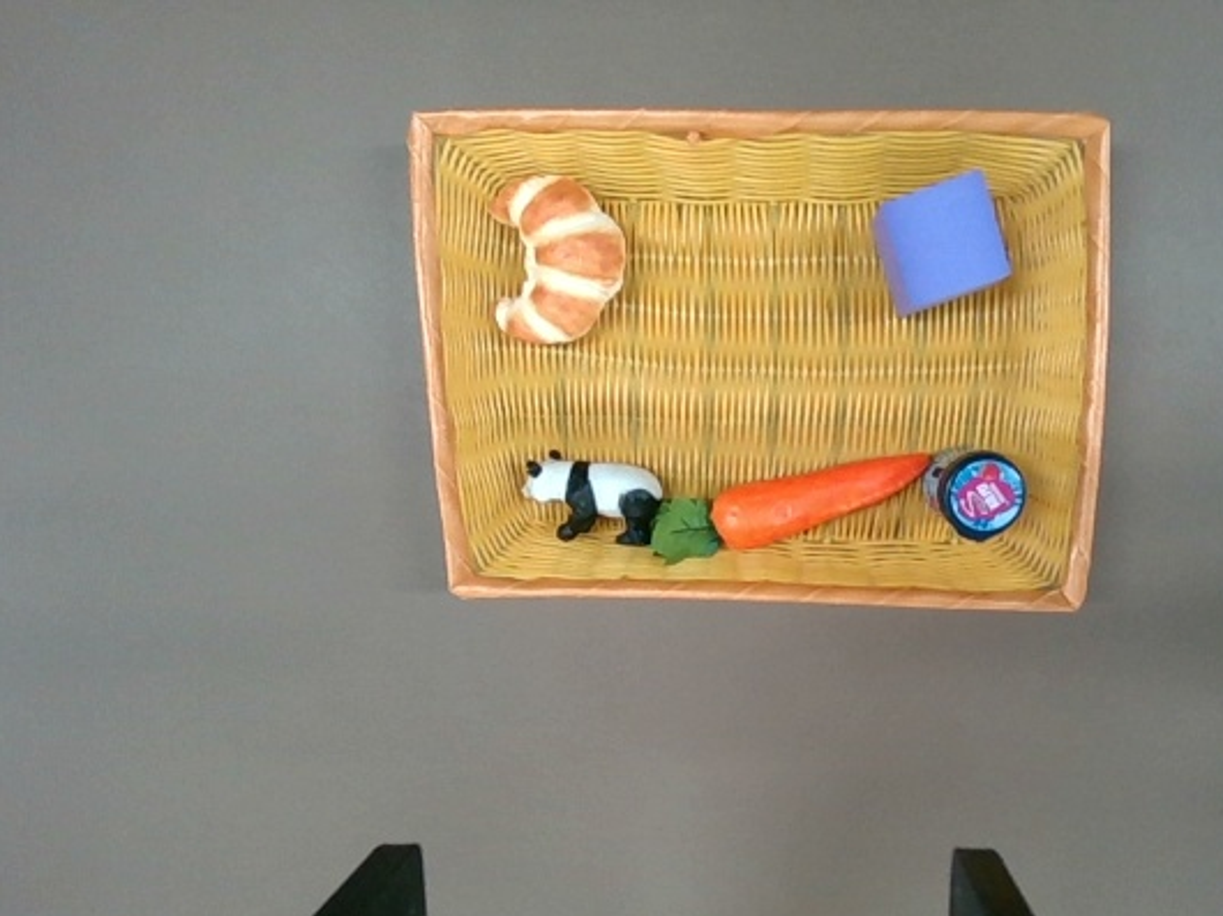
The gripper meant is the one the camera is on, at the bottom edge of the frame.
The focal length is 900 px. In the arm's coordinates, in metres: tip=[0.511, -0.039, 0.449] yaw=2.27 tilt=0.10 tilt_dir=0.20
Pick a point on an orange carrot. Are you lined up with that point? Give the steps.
Orange carrot: pixel (760, 513)
Where the gripper would land: (757, 547)
Gap right in the image ~ 0.003 m
Gap up in the image ~ 0.022 m
Image right, in the arm's axes = (cos(yaw), sin(yaw)) = (cos(2.27), sin(2.27)) = (-0.644, 0.765)
Image up, in the arm's axes = (-sin(yaw), cos(yaw)) = (-0.765, -0.644)
Move = gap right * image right + gap up * image up = 0.003 * (-0.644, 0.765) + 0.022 * (-0.765, -0.644) = (-0.019, -0.012) m
Target = tip + move = (0.511, -0.039) + (-0.019, -0.012) = (0.492, -0.051) m
Length of the move = sqrt((-0.019)**2 + (-0.012)**2) = 0.022 m
Lined up (within 0.02 m)? 0.022 >= 0.02, so no
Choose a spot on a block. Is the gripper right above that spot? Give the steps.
Block: pixel (938, 236)
Where the gripper would land: (757, 547)
Gap right in the image ~ 0.106 m
Gap up in the image ~ 0.181 m
Image right, in the arm's axes = (cos(yaw), sin(yaw)) = (cos(2.27), sin(2.27)) = (-0.644, 0.765)
Image up, in the arm's axes = (-sin(yaw), cos(yaw)) = (-0.765, -0.644)
Move = gap right * image right + gap up * image up = 0.106 * (-0.644, 0.765) + 0.181 * (-0.765, -0.644) = (-0.207, -0.035) m
Target = tip + move = (0.511, -0.039) + (-0.207, -0.035) = (0.304, -0.074) m
Length of the move = sqrt((-0.207)**2 + (-0.035)**2) = 0.210 m
Lined up (within 0.02 m)? 0.210 >= 0.02, so no
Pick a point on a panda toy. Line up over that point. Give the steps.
Panda toy: pixel (605, 490)
Where the gripper would land: (757, 547)
Gap right in the image ~ -0.096 m
Gap up in the image ~ 0.039 m
Image right, in the arm's axes = (cos(yaw), sin(yaw)) = (cos(2.27), sin(2.27)) = (-0.644, 0.765)
Image up, in the arm's axes = (-sin(yaw), cos(yaw)) = (-0.765, -0.644)
Move = gap right * image right + gap up * image up = -0.096 * (-0.644, 0.765) + 0.039 * (-0.765, -0.644) = (0.032, -0.099) m
Target = tip + move = (0.511, -0.039) + (0.032, -0.099) = (0.543, -0.138) m
Length of the move = sqrt(0.032**2 + (-0.099)**2) = 0.104 m
Lined up before the move (within 0.02 m)? 0.104 >= 0.02, so no
